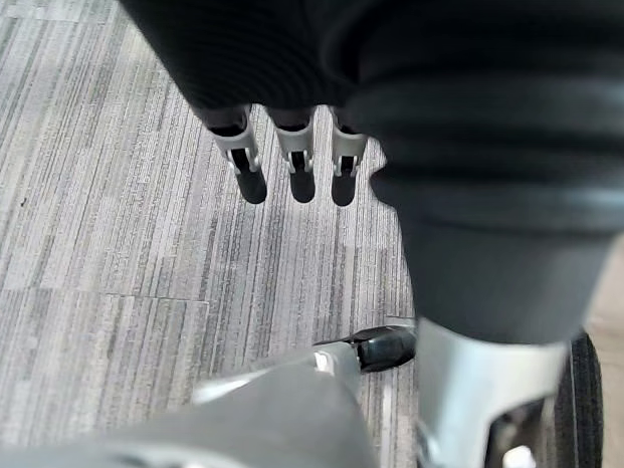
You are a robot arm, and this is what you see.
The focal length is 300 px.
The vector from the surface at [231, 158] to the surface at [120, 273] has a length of 46.1 centimeters.
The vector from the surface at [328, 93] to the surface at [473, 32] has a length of 3.6 centimeters.
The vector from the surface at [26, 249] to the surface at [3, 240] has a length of 4.4 centimeters.
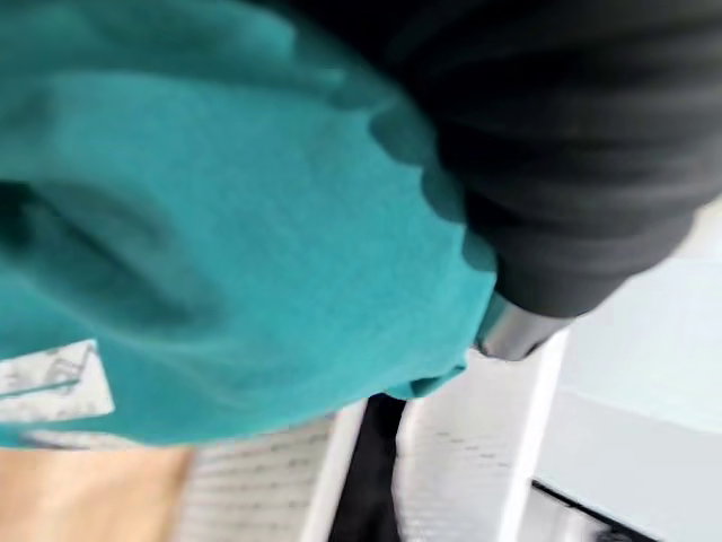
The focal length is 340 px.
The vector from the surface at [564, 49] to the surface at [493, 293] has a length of 4.3 centimeters.
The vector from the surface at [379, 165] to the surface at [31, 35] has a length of 4.9 centimeters.
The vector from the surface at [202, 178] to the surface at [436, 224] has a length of 3.7 centimeters.
